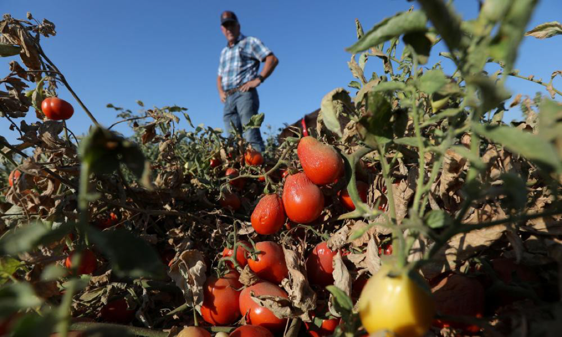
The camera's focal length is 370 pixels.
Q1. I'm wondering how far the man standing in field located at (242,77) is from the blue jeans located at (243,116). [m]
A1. Best guess: 0.561m.

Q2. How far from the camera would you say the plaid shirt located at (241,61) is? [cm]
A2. The camera is 396.5cm from the plaid shirt located at (241,61).

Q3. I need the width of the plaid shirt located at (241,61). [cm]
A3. Around 45.7cm across.

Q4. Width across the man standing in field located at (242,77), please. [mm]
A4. 608mm

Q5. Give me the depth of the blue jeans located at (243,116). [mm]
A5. About 3602mm.

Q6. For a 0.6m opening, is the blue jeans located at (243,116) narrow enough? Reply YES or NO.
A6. YES

